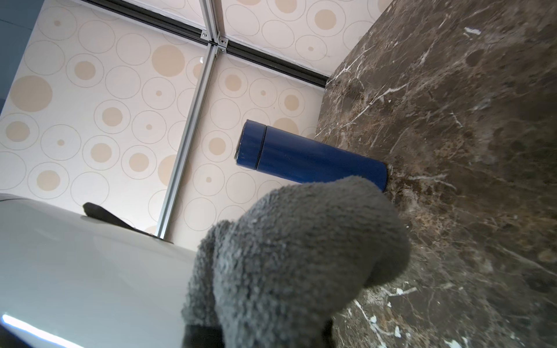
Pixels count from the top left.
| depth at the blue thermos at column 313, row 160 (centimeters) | 27.0 |
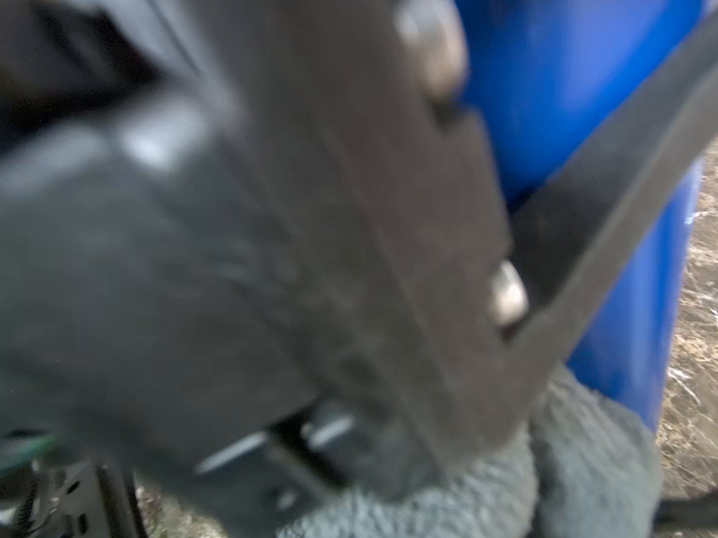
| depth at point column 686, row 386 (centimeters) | 21.0 |
